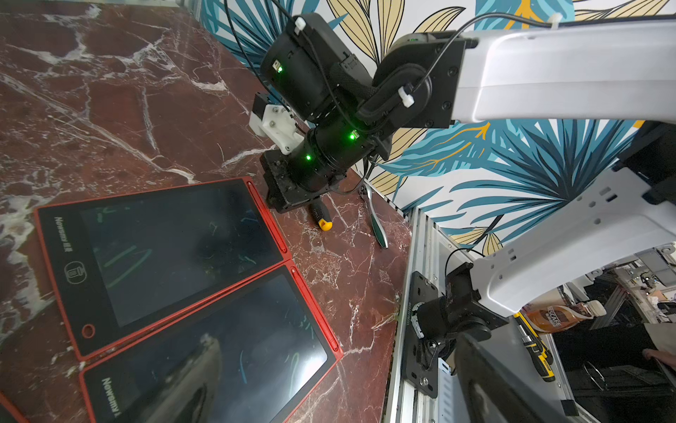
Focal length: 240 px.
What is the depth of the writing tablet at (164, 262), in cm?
26.4
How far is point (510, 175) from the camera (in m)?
0.545
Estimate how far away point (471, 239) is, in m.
0.678
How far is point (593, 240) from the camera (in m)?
0.235
